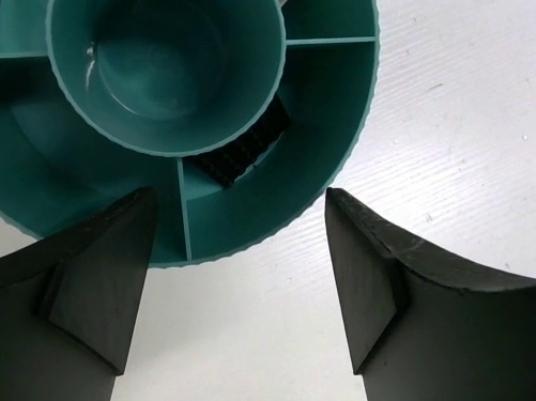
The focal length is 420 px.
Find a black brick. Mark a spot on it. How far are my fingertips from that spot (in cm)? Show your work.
Where the fingertips would meet: at (238, 197), depth: about 14.9 cm
Black brick: at (242, 151), depth: about 20.5 cm
Forward = object depth - fingertip depth = 20.5 - 14.9 = 5.6 cm
Right of the fingertips: about 0.0 cm
Down from the fingertips: about -1.6 cm
Total distance = sqrt(forward^2 + right^2 + down^2) = sqrt(5.6^2 + 0.0^2 + (-1.6)^2) = 5.8 cm
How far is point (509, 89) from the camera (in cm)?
27.9
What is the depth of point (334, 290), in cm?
27.1
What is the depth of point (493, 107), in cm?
27.8
